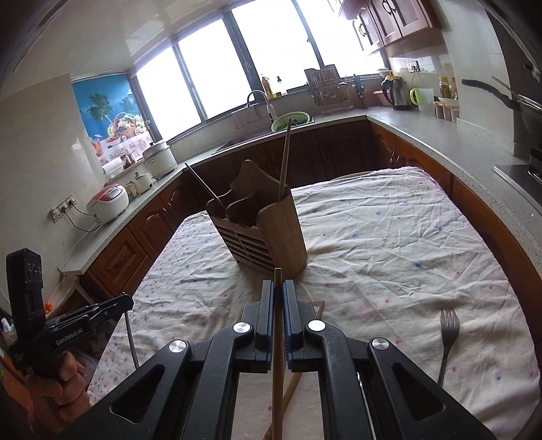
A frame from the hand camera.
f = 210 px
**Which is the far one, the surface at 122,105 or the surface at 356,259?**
surface at 122,105

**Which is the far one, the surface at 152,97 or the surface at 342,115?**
surface at 152,97

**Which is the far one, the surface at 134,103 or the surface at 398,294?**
surface at 134,103

